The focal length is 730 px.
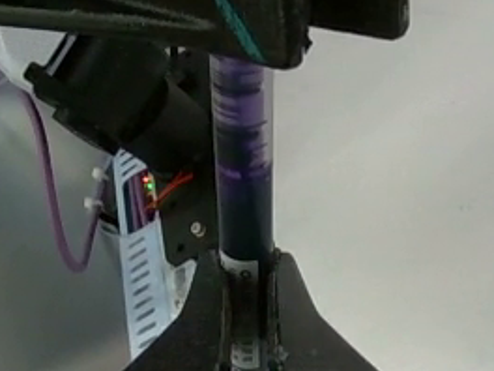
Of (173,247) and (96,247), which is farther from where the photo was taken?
(96,247)

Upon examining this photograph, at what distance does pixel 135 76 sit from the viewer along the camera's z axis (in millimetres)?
488

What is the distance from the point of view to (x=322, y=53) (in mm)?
549

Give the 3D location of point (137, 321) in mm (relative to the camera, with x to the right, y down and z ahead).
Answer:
(-80, 99, 539)

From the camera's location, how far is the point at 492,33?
0.466 metres

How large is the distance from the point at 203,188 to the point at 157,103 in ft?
0.231

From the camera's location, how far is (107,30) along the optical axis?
108 mm

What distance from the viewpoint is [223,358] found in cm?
9.6

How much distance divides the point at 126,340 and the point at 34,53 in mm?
215

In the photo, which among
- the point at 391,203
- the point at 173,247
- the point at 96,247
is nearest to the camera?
the point at 391,203

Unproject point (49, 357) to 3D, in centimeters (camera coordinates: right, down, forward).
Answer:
(-15.5, 13.5, 58.2)

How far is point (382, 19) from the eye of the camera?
96 mm

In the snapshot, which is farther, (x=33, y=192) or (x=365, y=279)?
(x=33, y=192)

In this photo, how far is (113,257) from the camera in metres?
0.587

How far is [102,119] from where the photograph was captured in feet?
1.570

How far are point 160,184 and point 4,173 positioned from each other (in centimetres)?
23.9

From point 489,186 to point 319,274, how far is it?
119mm

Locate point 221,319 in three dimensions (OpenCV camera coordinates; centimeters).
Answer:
(-0.4, 2.0, 10.9)

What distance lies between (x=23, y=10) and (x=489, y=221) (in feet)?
1.129

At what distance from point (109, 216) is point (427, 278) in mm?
292

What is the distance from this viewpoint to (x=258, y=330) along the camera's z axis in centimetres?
12.9

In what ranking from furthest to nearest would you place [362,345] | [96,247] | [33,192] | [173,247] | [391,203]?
[33,192]
[96,247]
[173,247]
[391,203]
[362,345]

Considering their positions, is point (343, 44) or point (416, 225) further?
point (343, 44)
